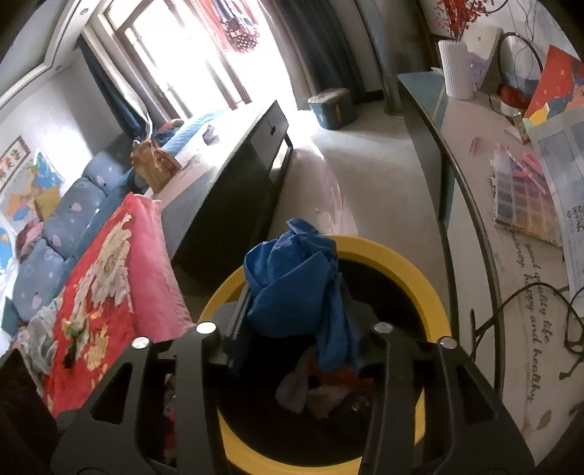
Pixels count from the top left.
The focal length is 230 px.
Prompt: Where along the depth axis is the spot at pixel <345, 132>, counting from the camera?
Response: Close to 139.6 cm.

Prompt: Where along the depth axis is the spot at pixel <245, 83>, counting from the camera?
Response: Close to 196.5 cm.

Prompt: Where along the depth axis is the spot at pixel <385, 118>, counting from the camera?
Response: Close to 132.1 cm.

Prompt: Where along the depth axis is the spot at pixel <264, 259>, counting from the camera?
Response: Close to 10.9 cm.

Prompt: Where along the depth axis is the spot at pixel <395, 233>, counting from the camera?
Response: Close to 78.3 cm.

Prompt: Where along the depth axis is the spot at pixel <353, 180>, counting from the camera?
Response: Close to 105.8 cm.

